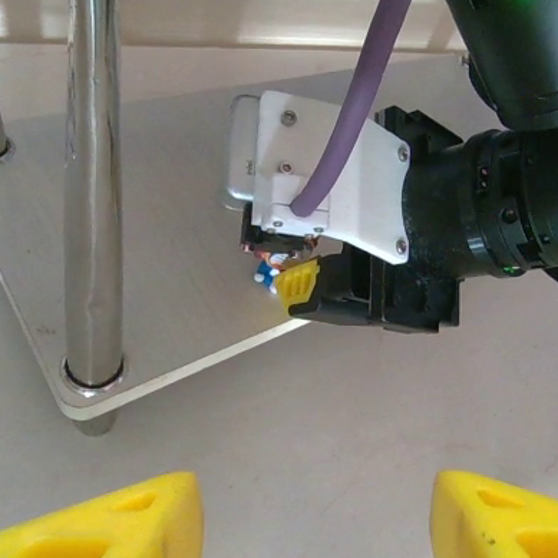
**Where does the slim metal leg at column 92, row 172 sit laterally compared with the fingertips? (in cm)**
6.6 centimeters to the left

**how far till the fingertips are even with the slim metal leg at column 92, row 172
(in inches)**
3.7 inches

